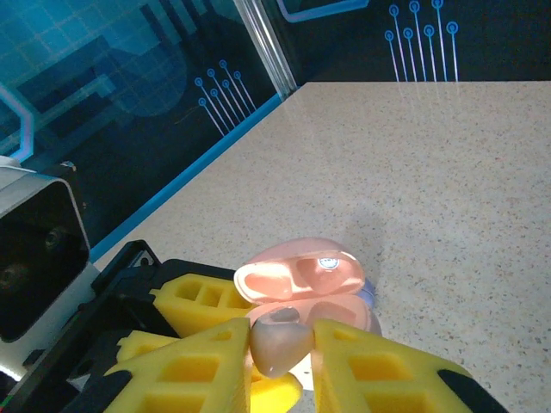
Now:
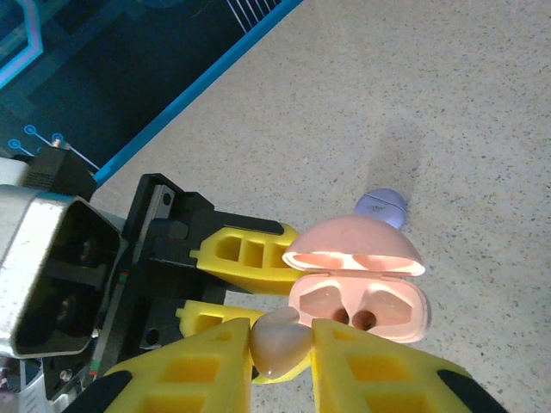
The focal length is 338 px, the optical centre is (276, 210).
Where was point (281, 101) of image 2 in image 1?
[254, 194]
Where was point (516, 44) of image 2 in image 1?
[454, 144]
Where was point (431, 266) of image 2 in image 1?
hidden
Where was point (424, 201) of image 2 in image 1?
[390, 284]
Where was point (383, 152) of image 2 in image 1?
[349, 239]
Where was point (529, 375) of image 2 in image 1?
out of view
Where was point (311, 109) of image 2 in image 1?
[282, 202]
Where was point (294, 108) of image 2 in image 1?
[267, 201]
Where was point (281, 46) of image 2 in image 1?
[255, 147]
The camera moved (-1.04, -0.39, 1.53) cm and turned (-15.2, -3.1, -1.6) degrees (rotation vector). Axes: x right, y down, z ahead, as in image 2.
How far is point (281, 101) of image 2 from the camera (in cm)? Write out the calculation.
Match in image 1: (254, 194)
Lens distortion: small
Without the rotation = (254, 194) rotated by (15.2, 3.1, 1.6) degrees = (274, 100)
Shift in x = 274 - 281 = -7 px, too small to triangulate
Estimated depth ~ 52.2 cm
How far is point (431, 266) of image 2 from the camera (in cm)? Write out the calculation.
Match in image 1: hidden, so can't triangulate
Estimated depth ~ 28.9 cm
